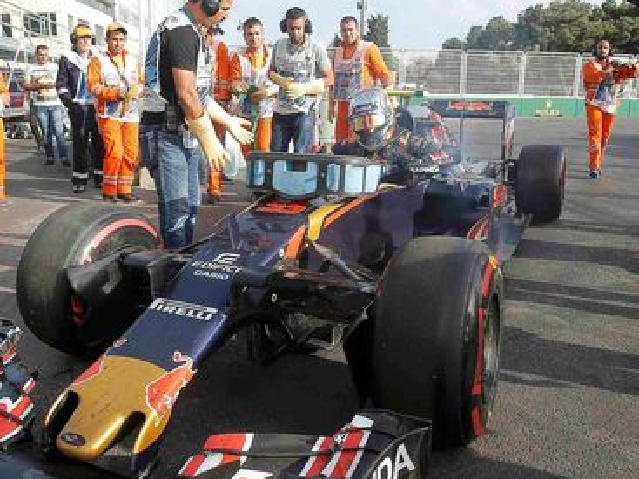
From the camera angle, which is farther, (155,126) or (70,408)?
(155,126)

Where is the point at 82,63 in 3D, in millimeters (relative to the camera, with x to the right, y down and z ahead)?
(-2913, -2194, 8126)

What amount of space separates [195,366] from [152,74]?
2.17m

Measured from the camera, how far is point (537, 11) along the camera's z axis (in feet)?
161

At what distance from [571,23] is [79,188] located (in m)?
35.9

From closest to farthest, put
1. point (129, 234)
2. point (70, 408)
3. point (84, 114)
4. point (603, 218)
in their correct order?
point (70, 408) < point (129, 234) < point (603, 218) < point (84, 114)

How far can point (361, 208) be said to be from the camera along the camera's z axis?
10.6 feet

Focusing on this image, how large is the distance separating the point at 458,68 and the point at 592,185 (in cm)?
1515

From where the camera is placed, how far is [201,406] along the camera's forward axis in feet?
8.68

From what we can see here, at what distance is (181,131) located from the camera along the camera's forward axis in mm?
3748

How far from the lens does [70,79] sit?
8212 millimetres

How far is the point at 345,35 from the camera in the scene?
6955 mm

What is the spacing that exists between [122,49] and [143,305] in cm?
495

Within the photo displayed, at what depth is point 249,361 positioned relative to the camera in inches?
119

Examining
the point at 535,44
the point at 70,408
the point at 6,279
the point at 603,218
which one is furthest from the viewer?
the point at 535,44

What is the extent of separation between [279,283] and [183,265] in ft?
1.83

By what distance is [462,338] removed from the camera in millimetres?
2002

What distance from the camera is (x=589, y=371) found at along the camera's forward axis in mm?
2814

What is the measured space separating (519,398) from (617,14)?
4004cm

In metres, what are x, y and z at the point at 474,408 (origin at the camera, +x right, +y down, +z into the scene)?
(0.54, 0.59, 2.12)

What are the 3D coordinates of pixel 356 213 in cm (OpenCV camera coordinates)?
(19, -13, 319)

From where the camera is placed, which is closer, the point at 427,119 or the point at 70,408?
the point at 70,408

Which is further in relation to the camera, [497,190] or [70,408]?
[497,190]
